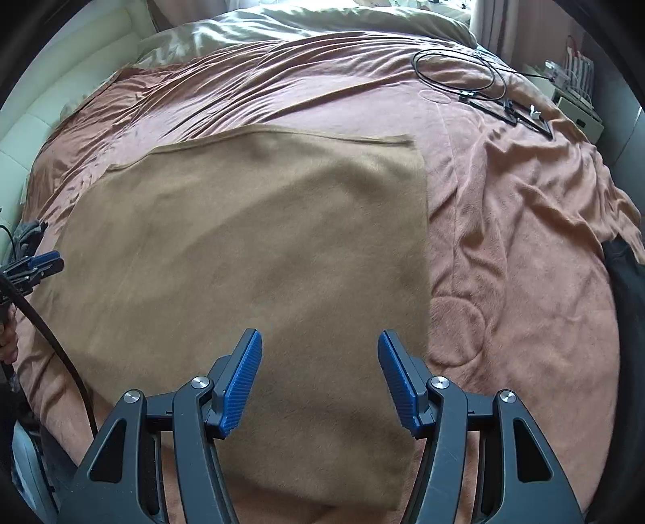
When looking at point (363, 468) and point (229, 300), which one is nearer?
point (363, 468)

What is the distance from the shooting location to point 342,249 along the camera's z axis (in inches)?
7.16

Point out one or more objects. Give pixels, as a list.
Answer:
- dark garment (624, 274)

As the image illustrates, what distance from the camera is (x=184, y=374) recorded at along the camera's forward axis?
15.4 cm

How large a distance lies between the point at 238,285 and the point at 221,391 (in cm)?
11.5

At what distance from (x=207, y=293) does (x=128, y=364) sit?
10.4 cm

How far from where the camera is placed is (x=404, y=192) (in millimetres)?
201

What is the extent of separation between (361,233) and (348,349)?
0.086 metres

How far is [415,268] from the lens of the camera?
0.171 m

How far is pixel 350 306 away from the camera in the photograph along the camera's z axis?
0.533 feet

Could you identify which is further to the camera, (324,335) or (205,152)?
(205,152)

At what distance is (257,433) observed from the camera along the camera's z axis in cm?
13.1

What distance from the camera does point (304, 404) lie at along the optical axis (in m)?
0.138

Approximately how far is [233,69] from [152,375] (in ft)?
1.920

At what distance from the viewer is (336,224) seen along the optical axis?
0.191 meters

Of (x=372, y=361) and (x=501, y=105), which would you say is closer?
(x=372, y=361)

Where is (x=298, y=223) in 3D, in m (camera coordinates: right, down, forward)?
(-0.017, -0.037, 0.194)

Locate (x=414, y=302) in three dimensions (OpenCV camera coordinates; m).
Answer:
(0.064, 0.021, 0.162)
